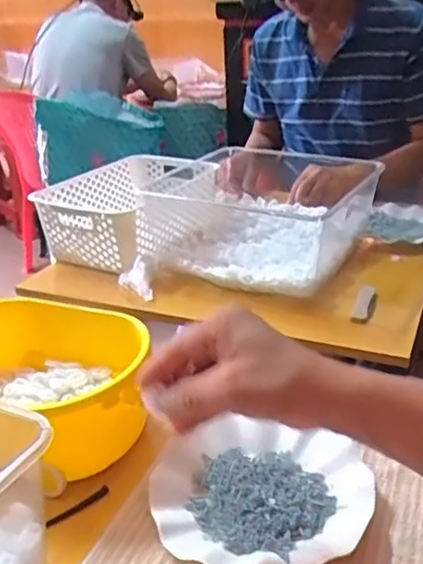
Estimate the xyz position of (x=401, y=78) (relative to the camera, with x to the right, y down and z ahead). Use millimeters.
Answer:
(411, -439, 1258)

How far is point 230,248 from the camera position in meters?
0.980

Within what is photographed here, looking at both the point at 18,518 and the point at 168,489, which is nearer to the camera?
the point at 18,518

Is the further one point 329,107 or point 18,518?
point 329,107

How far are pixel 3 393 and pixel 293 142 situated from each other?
0.975 m

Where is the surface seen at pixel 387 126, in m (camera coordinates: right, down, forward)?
(0.390, -0.344, 1.289)

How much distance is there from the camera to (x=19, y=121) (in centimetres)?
193.8

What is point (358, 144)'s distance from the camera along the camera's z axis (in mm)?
1343

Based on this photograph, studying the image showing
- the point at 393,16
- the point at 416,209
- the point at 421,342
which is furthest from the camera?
the point at 421,342

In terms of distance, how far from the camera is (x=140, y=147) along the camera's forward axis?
1.670 meters

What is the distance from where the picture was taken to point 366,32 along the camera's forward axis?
1.257m

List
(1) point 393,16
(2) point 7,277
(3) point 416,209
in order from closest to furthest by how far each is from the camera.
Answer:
(3) point 416,209 < (1) point 393,16 < (2) point 7,277

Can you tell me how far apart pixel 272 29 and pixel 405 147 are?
40.5 cm

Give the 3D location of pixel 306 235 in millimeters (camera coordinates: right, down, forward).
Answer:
(155, -75, 940)

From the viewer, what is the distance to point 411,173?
4.716ft

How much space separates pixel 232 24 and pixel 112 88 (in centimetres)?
48.0

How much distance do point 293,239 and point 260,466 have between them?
51.7cm

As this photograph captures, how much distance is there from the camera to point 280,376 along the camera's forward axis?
35.5 centimetres

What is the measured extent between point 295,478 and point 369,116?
100.4 centimetres

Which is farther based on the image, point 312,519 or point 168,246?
point 168,246

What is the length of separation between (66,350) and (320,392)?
37.9 centimetres

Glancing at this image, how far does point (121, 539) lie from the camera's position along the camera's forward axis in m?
0.463

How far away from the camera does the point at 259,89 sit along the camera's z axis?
143.5 centimetres
